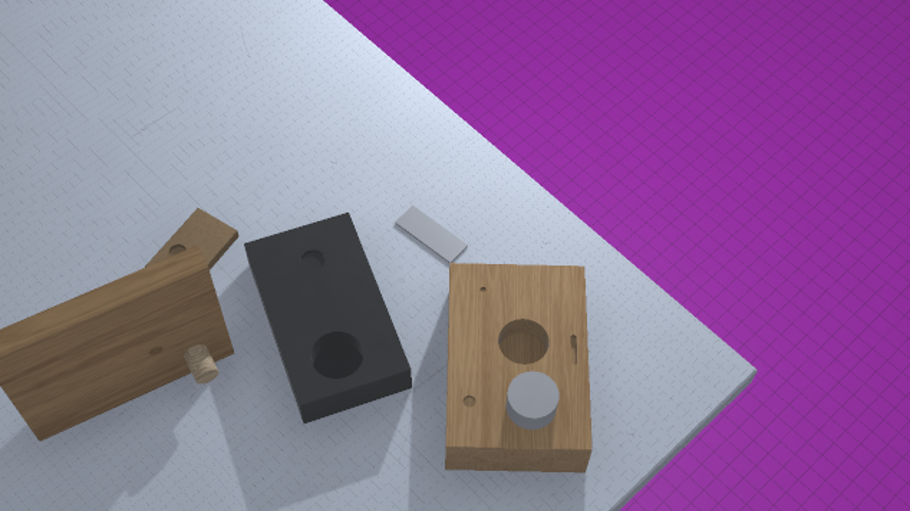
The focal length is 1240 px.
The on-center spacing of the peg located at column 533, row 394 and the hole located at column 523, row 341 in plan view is 6.1 cm.
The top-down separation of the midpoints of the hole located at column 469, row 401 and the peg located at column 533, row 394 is 5.2 cm.
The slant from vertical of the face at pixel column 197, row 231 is 90°.
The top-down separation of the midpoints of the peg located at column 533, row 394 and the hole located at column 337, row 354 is 17.3 cm.
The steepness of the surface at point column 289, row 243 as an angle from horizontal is 0°.
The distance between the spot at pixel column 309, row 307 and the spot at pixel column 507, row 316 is 17.4 cm.
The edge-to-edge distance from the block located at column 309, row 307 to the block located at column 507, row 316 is 3.1 cm.
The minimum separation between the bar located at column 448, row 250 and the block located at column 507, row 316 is 2.9 cm.
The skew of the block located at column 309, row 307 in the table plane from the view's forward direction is 22°.
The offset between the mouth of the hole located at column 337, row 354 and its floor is 2.4 cm.
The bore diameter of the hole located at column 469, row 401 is 1.1 cm.
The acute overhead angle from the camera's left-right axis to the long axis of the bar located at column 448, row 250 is 40°.
